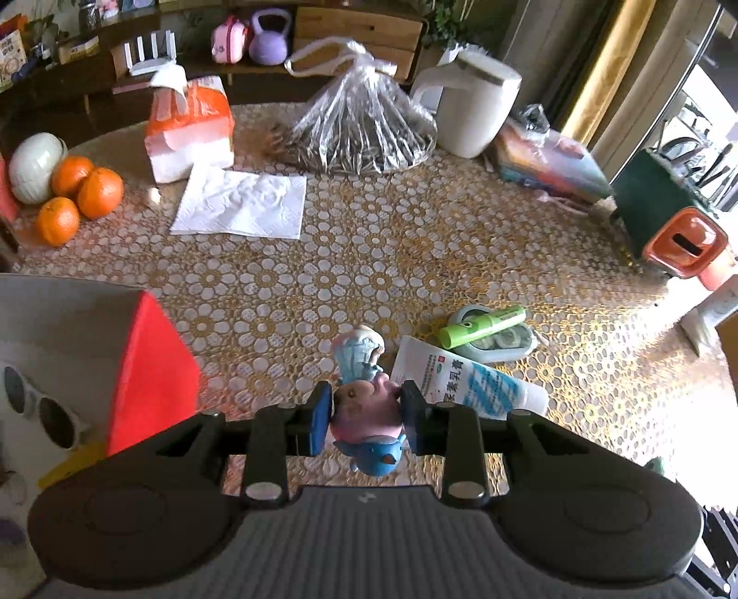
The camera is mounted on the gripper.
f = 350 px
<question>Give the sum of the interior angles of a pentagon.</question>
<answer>The interior angles of a pentagon add up to 540 degrees.</answer>
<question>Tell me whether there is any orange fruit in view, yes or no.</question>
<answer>Yes, there is.</answer>
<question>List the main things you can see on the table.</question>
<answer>Oranges, napkin, plastic bag, white pitcher, white-and-blue tube, green tube, small pink-and-blue figure, red-and-white box</answer>
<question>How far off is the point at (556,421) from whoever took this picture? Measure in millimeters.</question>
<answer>261</answer>
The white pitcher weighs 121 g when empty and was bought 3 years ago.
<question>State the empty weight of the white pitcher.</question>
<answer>The white pitcher weighs 121 g when empty.</answer>
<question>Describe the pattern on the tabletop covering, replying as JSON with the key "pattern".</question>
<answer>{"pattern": "floral"}</answer>
